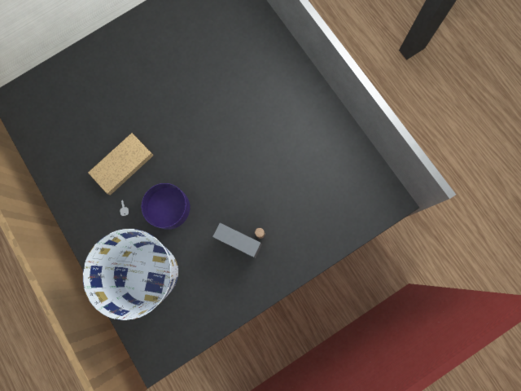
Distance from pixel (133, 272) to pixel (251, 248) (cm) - 37.8 centimeters
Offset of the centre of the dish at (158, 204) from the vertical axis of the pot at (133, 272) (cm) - 20.3 centimeters
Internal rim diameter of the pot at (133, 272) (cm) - 22.6 centimeters
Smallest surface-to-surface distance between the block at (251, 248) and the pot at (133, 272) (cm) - 12.5 centimeters
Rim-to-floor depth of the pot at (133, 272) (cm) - 18.7 centimeters
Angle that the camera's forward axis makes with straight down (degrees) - 11 deg
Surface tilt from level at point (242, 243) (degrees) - 0 deg
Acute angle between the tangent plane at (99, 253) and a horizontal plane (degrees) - 81 deg
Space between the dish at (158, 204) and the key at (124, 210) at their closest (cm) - 5.9 centimeters
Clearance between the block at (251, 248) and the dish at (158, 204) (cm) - 11.3 centimeters
